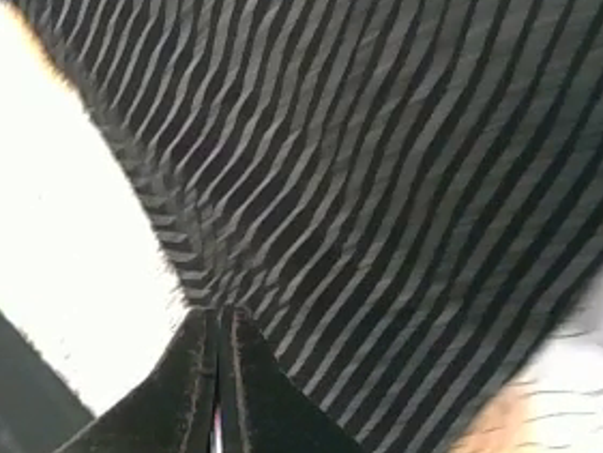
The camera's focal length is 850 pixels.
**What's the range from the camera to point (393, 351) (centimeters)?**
18.9 centimeters

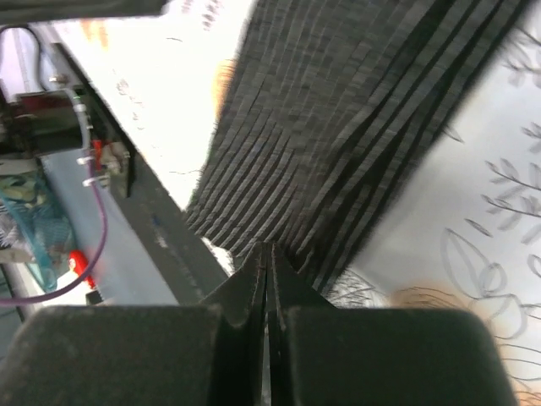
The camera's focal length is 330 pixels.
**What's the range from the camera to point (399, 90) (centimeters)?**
10.7 centimeters

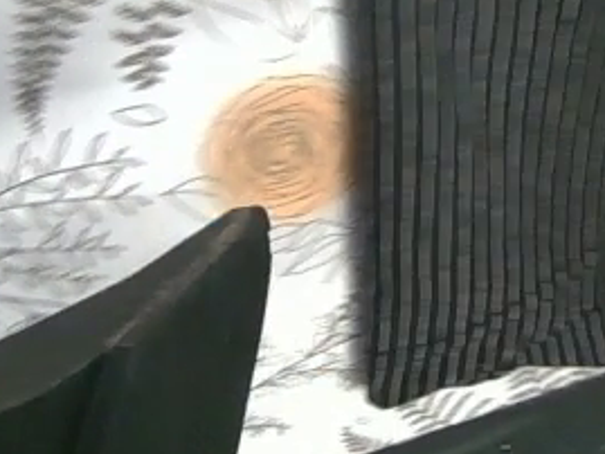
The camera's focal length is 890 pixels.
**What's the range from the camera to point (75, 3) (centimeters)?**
17.1 centimeters

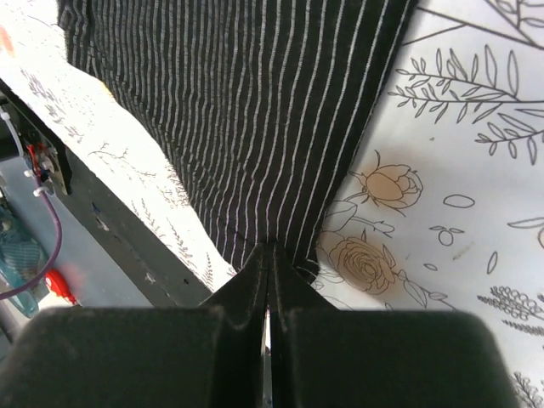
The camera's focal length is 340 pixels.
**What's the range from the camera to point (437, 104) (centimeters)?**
9.2 centimeters

